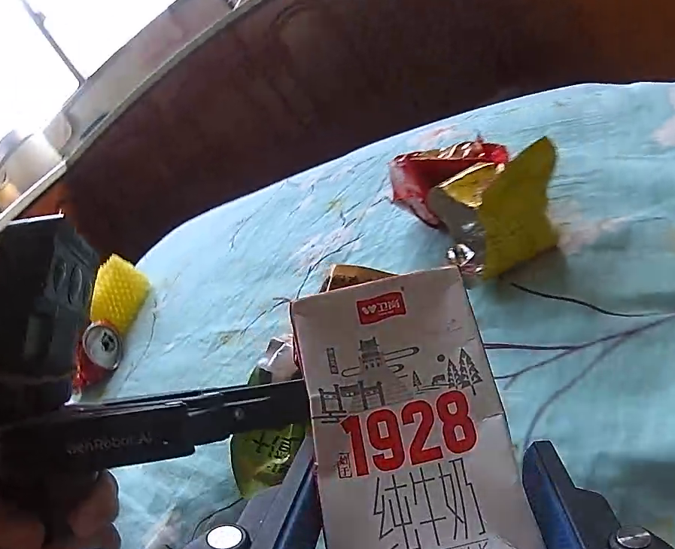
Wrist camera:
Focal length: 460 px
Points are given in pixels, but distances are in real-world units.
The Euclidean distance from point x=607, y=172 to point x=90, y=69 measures 221.8cm.
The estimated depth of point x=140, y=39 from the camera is 162.7cm.
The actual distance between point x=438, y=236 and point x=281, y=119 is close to 127.4cm.
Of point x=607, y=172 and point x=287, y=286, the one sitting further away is point x=287, y=286.
